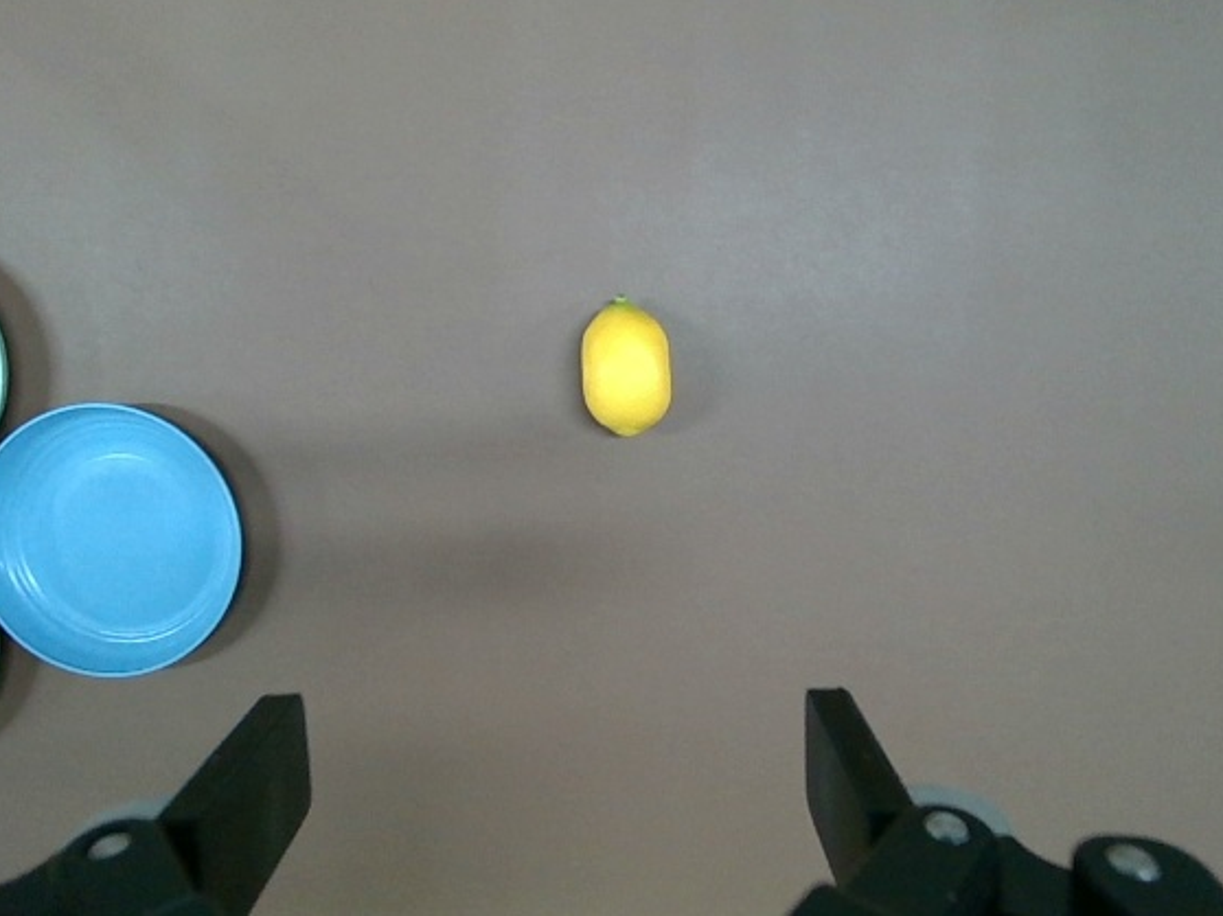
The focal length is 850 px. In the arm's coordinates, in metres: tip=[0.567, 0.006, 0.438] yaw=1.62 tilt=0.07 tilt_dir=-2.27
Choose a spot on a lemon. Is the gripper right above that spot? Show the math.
Lemon: pixel (625, 373)
Spot straight below the gripper: (625, 435)
Gap right in the image ≈ 0.003 m
Gap up in the image ≈ 0.047 m
Image right, in the arm's axes = (cos(yaw), sin(yaw)) = (cos(1.62), sin(1.62)) = (-0.049, 0.999)
Image up, in the arm's axes = (-sin(yaw), cos(yaw)) = (-0.999, -0.049)
Move = gap right * image right + gap up * image up = 0.003 * (-0.049, 0.999) + 0.047 * (-0.999, -0.049) = (-0.047, 0.001) m
Goal = tip + move = (0.567, 0.006) + (-0.047, 0.001) = (0.520, 0.007) m
Length of the move = sqrt((-0.047)^2 + 0.001^2) = 0.047 m
Lined up (within 0.02 m)? 0.047 >= 0.02, so no
